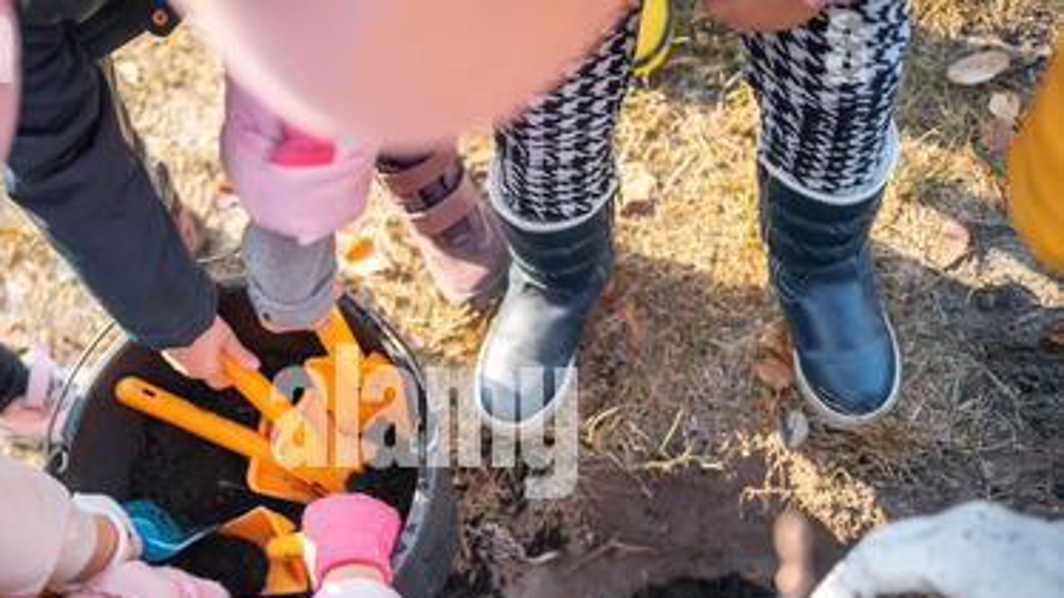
What's the distance from my viewpoint to the black bucket near (x=132, y=437)? Roughly is fine. Answer: approximately 5 ft
Tell me the distance between the camera and the plastic shovel near (x=234, y=442). Roughly is fine. Answer: approximately 5 ft
What depth would a depth sensor at the camera report for the spot at pixel (x=843, y=4)? Roughly is fine. Answer: approximately 4 ft
Tell me how far into the scene the black rubber boot near (x=832, y=303) sits, measured from the camera. Roughly is fine. Answer: approximately 5 ft
